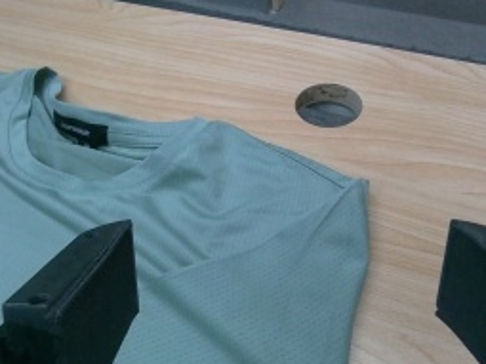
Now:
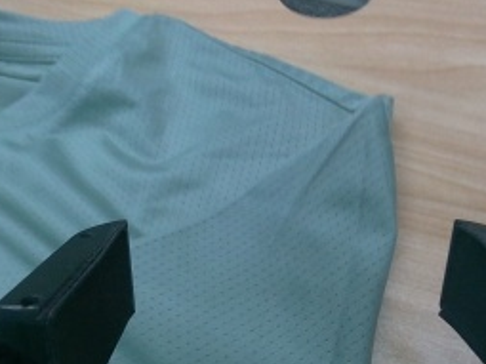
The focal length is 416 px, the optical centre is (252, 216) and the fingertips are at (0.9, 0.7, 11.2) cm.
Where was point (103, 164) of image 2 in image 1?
[182, 214]
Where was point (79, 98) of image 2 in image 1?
[168, 171]
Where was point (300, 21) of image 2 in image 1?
[310, 129]
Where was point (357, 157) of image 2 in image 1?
[345, 215]
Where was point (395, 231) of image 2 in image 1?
[368, 260]
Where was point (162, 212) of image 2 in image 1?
[221, 245]
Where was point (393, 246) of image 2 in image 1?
[366, 270]
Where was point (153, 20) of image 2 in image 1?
[216, 124]
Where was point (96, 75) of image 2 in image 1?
[181, 158]
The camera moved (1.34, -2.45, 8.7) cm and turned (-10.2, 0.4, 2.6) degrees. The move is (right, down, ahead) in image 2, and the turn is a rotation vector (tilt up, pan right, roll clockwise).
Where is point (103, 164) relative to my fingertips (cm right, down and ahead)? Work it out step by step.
Same point in image 1: (182, 214)
Lens distortion: small
Without the rotation = (182, 214) rotated by (10.2, -0.4, -2.6) degrees = (176, 142)
Parallax in x = 176 - 103 = 73 px
Pixels from centre = 176 - 252 = -76 px
Depth = (focal length * move right - pixels from centre * move ahead) / parallax = (416 * 1.34 - (-76) * 8.7) / 73 = (557.44 - (-661.2)) / 73 = 1218.64 / 73 = 16.7 cm
Right of the camera = (x - centre x) * depth / focal length = (103 - 252) * 16.7 / 416 = -6.0 cm
Down from the camera = (y - centre y) * depth / focal length = (164 - 216) * 16.7 / 416 = -2.1 cm
Offset = (right, down, depth) - fingertips = (-6.0, -2.1, 16.7) - (0.9, 0.7, 11.2) = (-6.9, -2.8, 5.5) cm
Would closing now pinch that exact spot? no
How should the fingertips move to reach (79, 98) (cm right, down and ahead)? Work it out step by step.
Same point in image 1: (168, 171)
Lens distortion: small
Without the rotation = (168, 171) rotated by (10.2, -0.4, -2.6) degrees = (158, 98)
Parallax in x = 158 - 79 = 79 px
Pixels from centre = 158 - 252 = -94 px
Depth = (focal length * move right - pixels from centre * move ahead) / parallax = (416 * 1.34 - (-94) * 8.7) / 79 = (557.44 - (-817.8)) / 79 = 1375.24 / 79 = 17.4 cm
Right of the camera = (x - centre x) * depth / focal length = (79 - 252) * 17.4 / 416 = -7.2 cm
Down from the camera = (y - centre y) * depth / focal length = (98 - 216) * 17.4 / 416 = -4.9 cm
Offset = (right, down, depth) - fingertips = (-7.2, -4.9, 17.4) - (0.9, 0.7, 11.2) = (-8.1, -5.6, 6.2) cm
Would closing now pinch that exact spot? no
